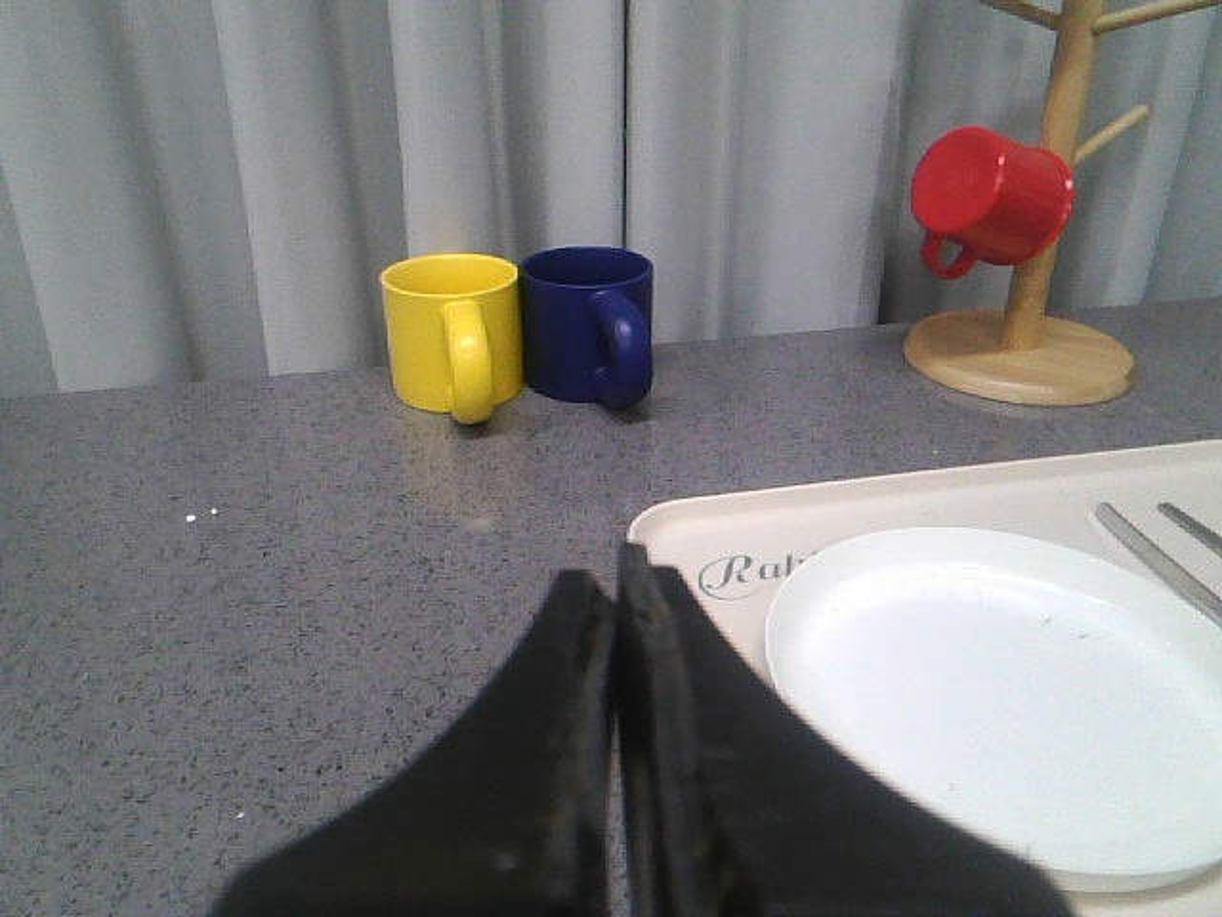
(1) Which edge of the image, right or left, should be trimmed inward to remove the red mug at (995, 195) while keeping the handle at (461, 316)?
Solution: right
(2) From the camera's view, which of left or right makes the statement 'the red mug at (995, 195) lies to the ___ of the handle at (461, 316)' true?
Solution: right
